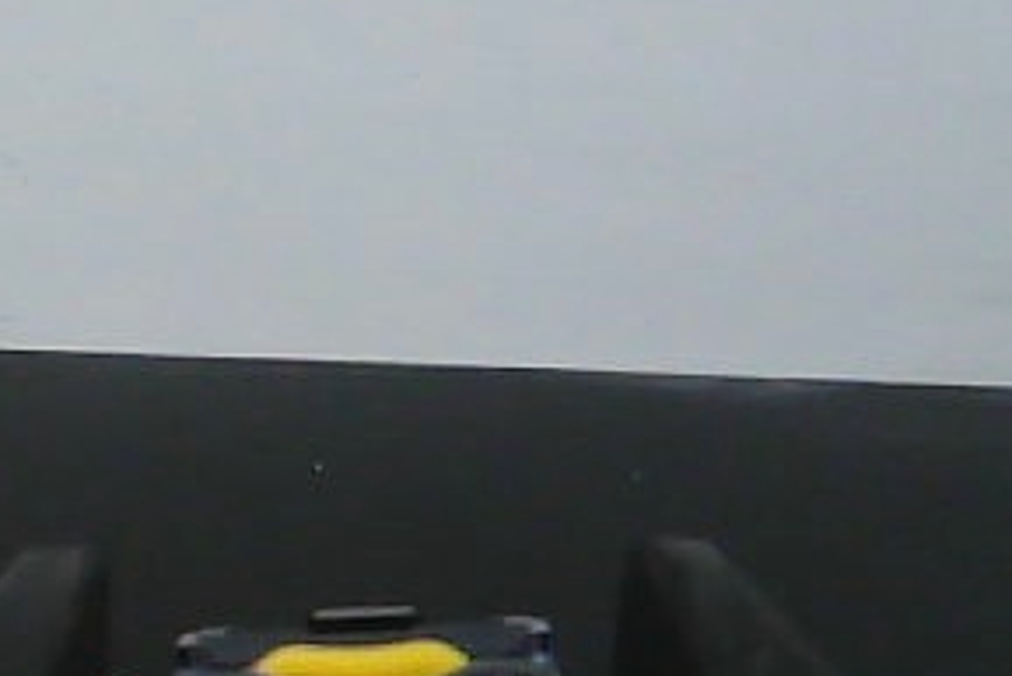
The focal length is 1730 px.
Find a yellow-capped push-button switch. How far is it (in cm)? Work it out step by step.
Pixel: (313, 667)
Edge pixels: (257, 674), (464, 668)
Span in the image = √((464 − 257)² + (674 − 668)²) = 207 px
Real span ≈ 1.4 cm
Depth = focal length × real span / span in the image = 1730 × 1.4 / 207 = 11.7 cm
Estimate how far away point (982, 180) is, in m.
0.933
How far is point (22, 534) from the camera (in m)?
0.798
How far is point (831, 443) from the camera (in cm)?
89.5
